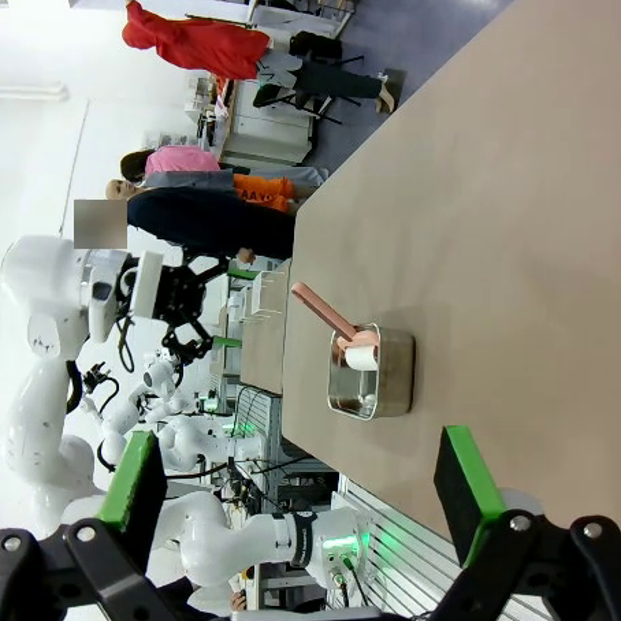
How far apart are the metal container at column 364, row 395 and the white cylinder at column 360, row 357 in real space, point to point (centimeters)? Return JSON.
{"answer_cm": 9.6}
